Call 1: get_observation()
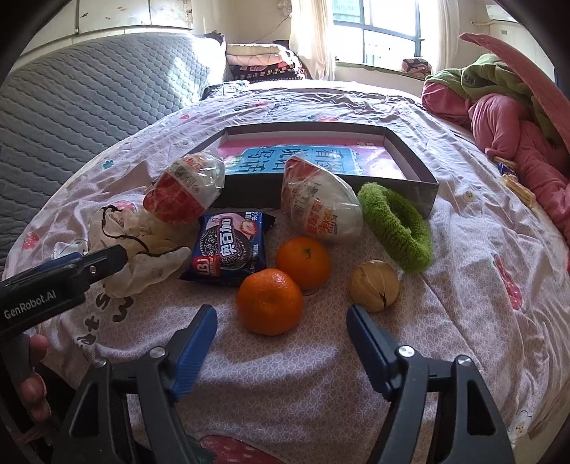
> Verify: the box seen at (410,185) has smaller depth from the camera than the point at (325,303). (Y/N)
N
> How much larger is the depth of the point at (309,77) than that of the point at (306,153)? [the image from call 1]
Just about 1608 millimeters.
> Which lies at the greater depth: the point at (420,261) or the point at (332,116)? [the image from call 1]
The point at (332,116), by depth.
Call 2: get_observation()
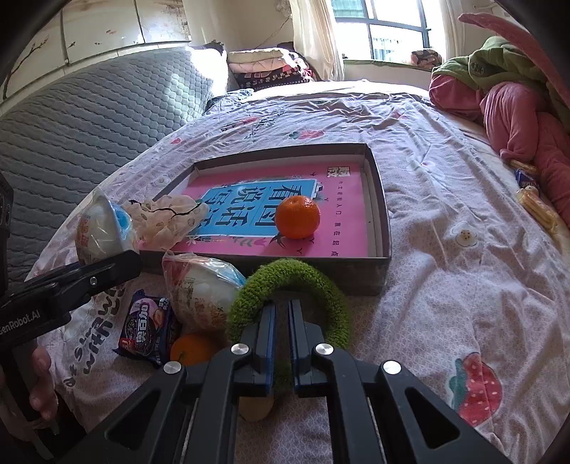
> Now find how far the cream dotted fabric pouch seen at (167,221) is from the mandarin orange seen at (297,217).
Roughly 136 millimeters in a straight line.
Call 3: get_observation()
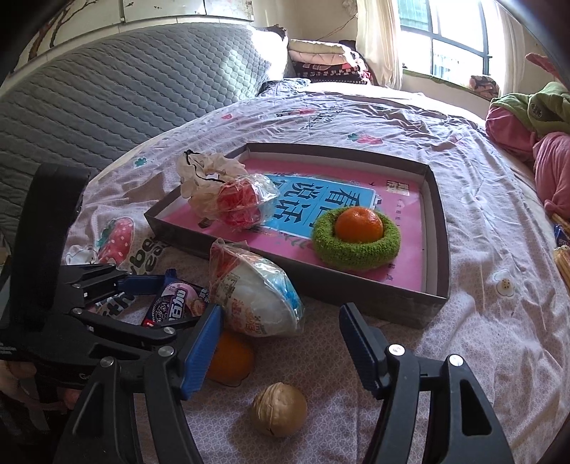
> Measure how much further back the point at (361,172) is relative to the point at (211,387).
162 millimeters more distance.
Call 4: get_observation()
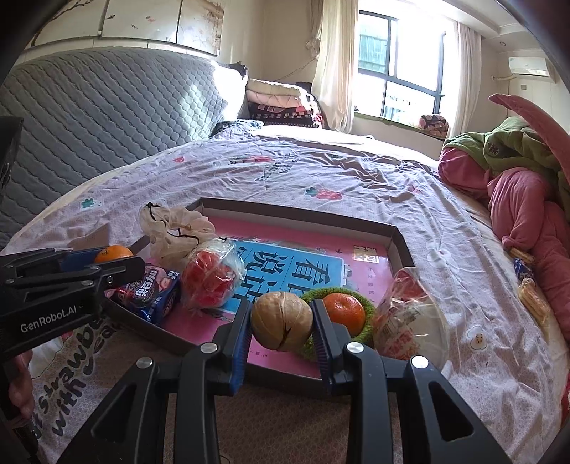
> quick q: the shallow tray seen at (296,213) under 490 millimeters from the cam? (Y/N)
Y
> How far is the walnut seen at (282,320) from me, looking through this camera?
96 millimeters from the camera.
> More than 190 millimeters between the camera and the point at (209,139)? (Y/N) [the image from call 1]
Y
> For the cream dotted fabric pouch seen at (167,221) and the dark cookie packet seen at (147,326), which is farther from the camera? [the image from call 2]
The cream dotted fabric pouch is the more distant one.
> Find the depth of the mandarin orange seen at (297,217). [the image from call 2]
178 millimeters, roughly.
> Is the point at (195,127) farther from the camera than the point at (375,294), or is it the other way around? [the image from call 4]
Farther: the point at (195,127)
